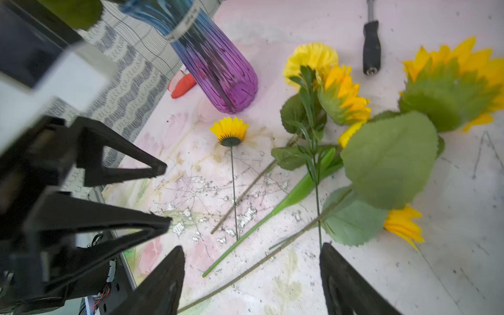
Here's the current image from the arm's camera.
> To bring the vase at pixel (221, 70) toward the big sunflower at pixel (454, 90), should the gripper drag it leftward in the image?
No
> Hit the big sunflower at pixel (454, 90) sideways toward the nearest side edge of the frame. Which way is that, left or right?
Right
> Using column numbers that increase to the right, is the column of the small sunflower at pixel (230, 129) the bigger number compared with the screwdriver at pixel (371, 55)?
No
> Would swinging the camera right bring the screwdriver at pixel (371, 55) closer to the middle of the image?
Yes
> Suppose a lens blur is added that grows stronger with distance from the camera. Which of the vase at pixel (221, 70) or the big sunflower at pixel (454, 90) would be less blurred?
The big sunflower
